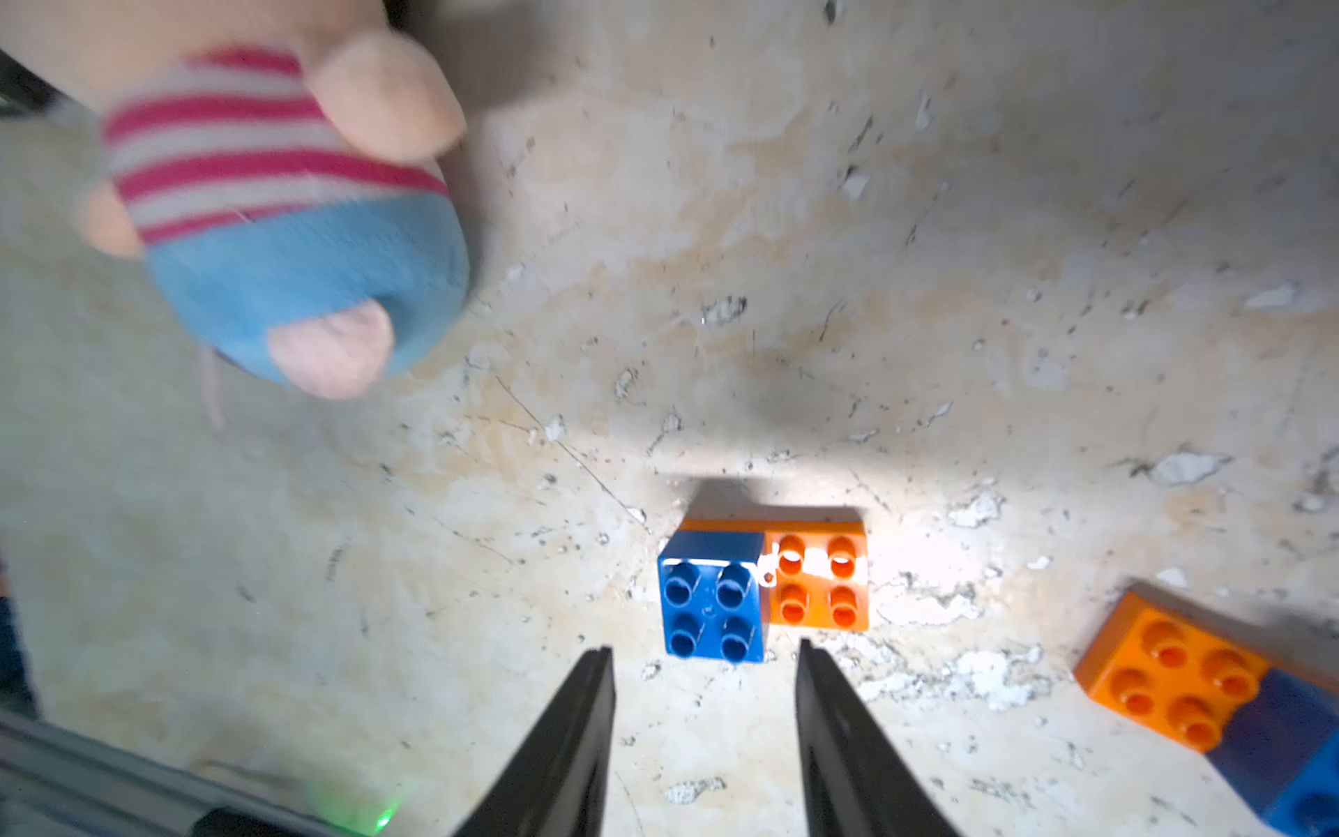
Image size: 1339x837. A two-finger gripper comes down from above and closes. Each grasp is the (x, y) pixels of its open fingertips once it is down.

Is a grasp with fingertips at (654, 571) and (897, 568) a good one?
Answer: Yes

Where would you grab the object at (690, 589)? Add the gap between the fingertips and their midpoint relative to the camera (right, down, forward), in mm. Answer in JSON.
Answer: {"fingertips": [[761, 490], [773, 650]], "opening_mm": 53, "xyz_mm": [27, 51, 157]}

